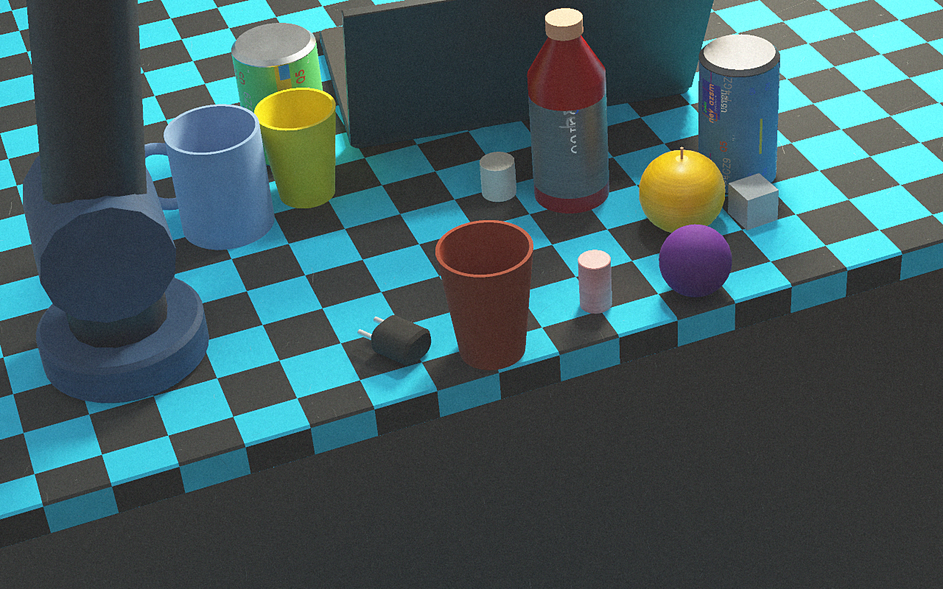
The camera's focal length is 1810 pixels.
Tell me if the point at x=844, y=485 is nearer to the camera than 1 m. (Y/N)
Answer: N
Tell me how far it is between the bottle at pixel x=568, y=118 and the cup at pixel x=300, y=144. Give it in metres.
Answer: Roughly 0.23 m
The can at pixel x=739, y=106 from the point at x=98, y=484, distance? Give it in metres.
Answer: Roughly 0.59 m
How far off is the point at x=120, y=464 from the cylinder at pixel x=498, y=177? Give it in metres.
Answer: Roughly 0.42 m
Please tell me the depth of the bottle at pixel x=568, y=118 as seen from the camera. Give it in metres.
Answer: Roughly 1.47 m
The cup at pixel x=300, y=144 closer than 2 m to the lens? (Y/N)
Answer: Y
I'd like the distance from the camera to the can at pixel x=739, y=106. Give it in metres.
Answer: Roughly 1.47 m
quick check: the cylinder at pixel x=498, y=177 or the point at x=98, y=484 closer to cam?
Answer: The point at x=98, y=484
